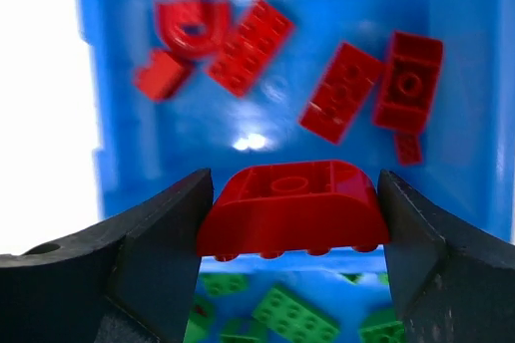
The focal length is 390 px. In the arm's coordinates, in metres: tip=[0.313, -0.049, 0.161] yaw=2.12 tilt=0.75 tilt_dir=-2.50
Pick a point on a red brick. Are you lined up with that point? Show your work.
Red brick: pixel (290, 211)
Going straight down, the gripper lands at: (293, 181)
Error right in the picture ≈ 0.004 m
Error up in the picture ≈ -0.001 m
Picture right, in the arm's axes = (cos(yaw), sin(yaw)) = (cos(2.12), sin(2.12)) = (-0.522, 0.853)
Picture up, in the arm's axes = (-sin(yaw), cos(yaw)) = (-0.853, -0.522)
Move = error right × picture right + error up × picture up = 0.004 × (-0.522, 0.853) + (-0.001) × (-0.853, -0.522) = (-0.001, 0.004) m
Goal = tip + move = (0.313, -0.049) + (-0.001, 0.004) = (0.312, -0.045) m
Distance to move = √((-0.001)² + 0.004²) = 0.004 m
Lined up (within 0.02 m)? 0.004 < 0.02, so yes
